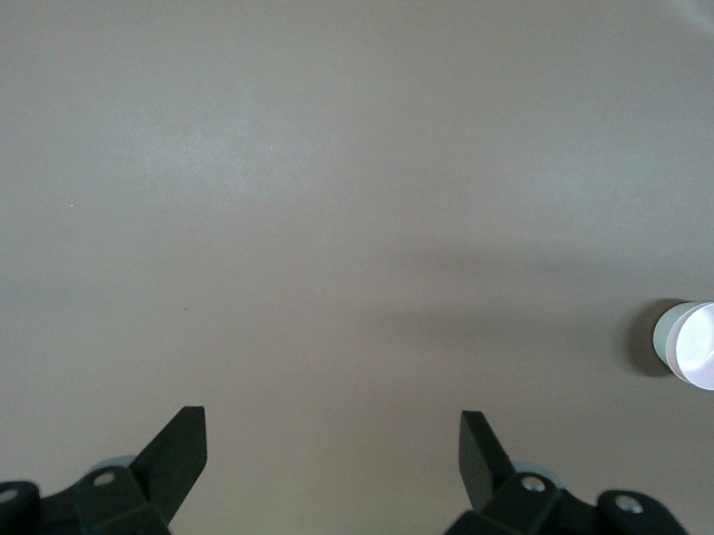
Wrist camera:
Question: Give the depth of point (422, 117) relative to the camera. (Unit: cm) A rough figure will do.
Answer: 58 cm

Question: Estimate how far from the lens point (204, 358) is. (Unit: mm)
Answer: 620 mm

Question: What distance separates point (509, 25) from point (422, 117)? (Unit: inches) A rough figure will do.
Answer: 6 in

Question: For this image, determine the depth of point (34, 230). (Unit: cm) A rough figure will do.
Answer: 59 cm

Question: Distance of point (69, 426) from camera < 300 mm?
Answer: Nope

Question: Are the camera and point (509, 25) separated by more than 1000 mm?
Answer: Nope

